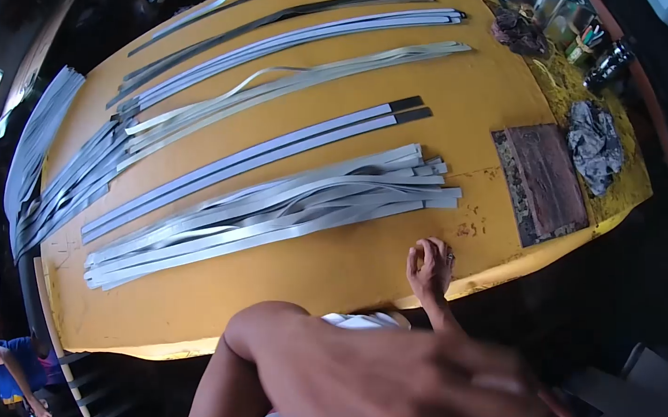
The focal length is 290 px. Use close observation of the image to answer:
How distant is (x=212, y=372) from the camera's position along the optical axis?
0.248 meters

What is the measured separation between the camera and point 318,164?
66.8 centimetres

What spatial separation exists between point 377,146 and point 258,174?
0.286m

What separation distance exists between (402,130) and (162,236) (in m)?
0.663

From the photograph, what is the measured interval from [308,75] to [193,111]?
33.4 centimetres

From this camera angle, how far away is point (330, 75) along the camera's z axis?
26.69 inches

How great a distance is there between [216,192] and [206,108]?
0.809ft

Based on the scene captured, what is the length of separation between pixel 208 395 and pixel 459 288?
576mm

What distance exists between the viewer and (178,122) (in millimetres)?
711

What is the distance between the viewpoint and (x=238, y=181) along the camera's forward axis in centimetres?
66.2

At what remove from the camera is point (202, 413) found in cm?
20.4

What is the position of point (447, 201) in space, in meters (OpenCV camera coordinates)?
(0.256, -0.019, 0.618)

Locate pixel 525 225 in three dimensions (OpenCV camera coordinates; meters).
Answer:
(0.453, 0.036, 0.574)

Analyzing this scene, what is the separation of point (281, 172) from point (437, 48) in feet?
1.764

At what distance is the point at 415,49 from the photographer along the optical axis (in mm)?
672

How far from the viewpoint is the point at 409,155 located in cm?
63.0

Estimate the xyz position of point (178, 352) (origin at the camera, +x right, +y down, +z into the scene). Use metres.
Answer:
(-0.456, 0.403, 0.665)

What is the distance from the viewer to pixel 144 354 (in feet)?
2.212
